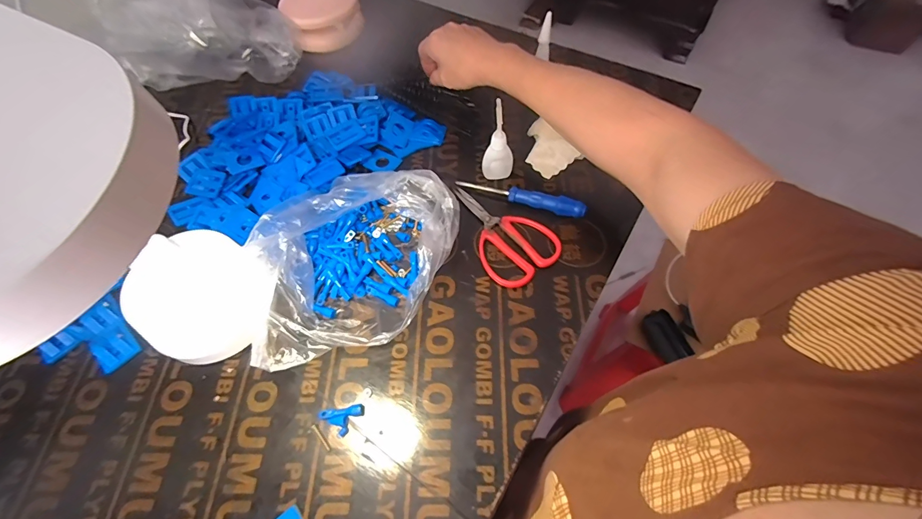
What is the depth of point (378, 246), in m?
0.350
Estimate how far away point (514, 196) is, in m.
0.451
